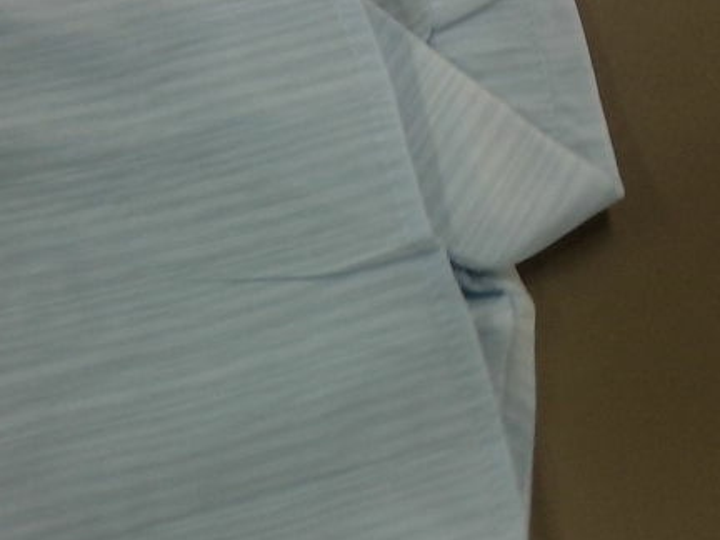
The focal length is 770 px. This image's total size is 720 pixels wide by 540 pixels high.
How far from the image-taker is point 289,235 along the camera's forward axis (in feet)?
0.708

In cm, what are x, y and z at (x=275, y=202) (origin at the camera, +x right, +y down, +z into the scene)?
(-2.4, -1.9, 21.6)

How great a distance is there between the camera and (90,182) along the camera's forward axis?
21.6 centimetres

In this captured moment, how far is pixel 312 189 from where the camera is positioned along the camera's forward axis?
21.6 centimetres

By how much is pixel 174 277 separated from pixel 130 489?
58mm

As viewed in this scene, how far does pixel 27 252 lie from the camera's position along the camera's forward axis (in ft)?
0.705

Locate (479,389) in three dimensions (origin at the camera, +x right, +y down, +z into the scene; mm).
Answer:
(32, 32, 210)

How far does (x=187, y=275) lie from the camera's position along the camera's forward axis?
0.215 meters

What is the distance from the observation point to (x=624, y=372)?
0.219 m

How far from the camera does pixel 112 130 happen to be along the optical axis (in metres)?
0.216

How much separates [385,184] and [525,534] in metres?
0.105

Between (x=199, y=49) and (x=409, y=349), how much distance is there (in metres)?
0.102

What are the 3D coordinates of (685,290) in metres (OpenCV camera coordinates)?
(0.094, 0.006, 0.219)

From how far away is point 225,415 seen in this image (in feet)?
0.698

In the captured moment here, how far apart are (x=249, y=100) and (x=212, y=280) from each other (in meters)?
0.051

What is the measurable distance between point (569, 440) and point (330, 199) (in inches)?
3.77

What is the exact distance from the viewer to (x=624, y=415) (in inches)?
8.59

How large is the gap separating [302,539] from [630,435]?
96 mm
